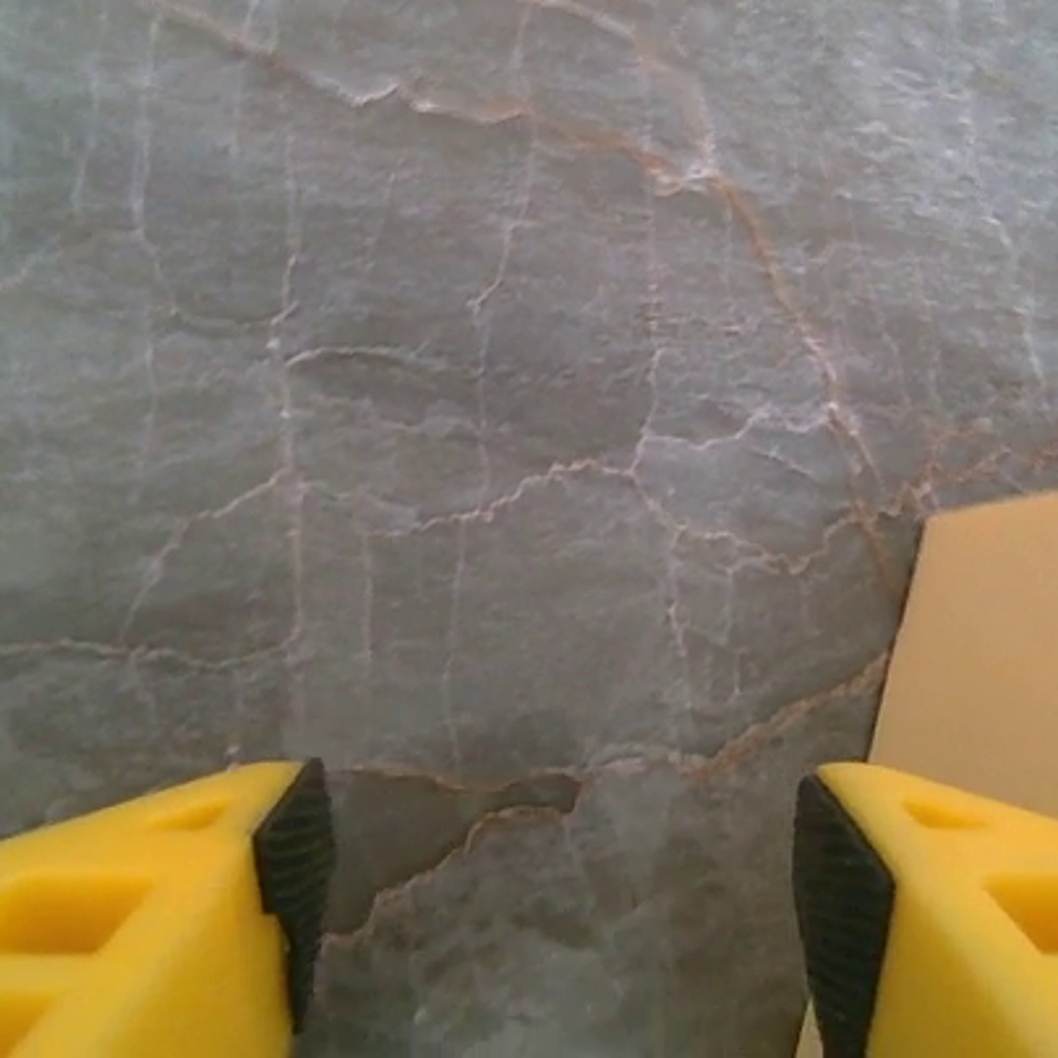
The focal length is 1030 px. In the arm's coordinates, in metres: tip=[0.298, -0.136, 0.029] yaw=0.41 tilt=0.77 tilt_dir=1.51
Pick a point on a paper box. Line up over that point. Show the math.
Paper box: pixel (1033, 641)
Spot straight below the gripper: (489, 790)
Gap right in the picture ~ 0.053 m
Gap up in the picture ~ 0.015 m
Picture right, in the arm's axes = (cos(yaw), sin(yaw)) = (cos(0.41), sin(0.41)) = (0.917, 0.399)
Picture up, in the arm's axes = (-sin(yaw), cos(yaw)) = (-0.399, 0.917)
Move = gap right * picture right + gap up * picture up = 0.053 * (0.917, 0.399) + 0.015 * (-0.399, 0.917) = (0.043, 0.035) m
Target = tip + move = (0.298, -0.136) + (0.043, 0.035) = (0.341, -0.101) m
Distance to move = sqrt(0.043**2 + 0.035**2) = 0.055 m
Already lined up (within 0.02 m)? 0.055 >= 0.02, so no
